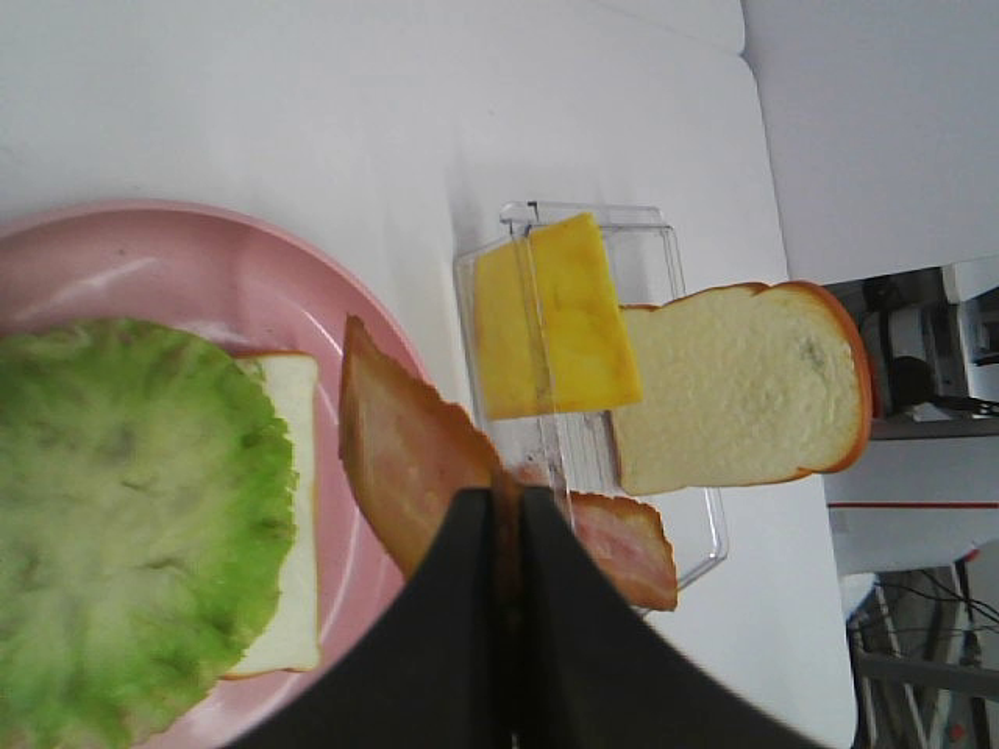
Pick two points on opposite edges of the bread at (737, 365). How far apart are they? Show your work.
True size ≈ 10.0 cm
Edge pixels: (730, 287), (748, 484)
Apparent size = √((748 - 730)² + (484 - 287)²) = 198 px
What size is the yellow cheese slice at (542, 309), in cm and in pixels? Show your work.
True size ≈ 7.5 cm
Edge pixels: (526, 241), (566, 411)
Apparent size = √((566 - 526)² + (411 - 241)²) = 175 px
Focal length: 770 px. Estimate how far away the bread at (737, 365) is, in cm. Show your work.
Depth = focal length · true size / apparent size = 770 · 10.0 / 198 = 38.9 cm
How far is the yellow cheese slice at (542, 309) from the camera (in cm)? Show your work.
Depth = focal length · true size / apparent size = 770 · 7.5 / 175 = 33.0 cm
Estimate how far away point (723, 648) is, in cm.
51.3
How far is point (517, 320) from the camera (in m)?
0.34
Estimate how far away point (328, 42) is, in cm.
33.5
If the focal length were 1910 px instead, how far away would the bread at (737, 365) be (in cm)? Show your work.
Depth = focal length · true size / apparent size = 1910 · 10.0 / 198 = 96.5 cm
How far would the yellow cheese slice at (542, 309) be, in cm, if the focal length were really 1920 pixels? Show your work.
Depth = focal length · true size / apparent size = 1920 · 7.5 / 175 = 82.3 cm
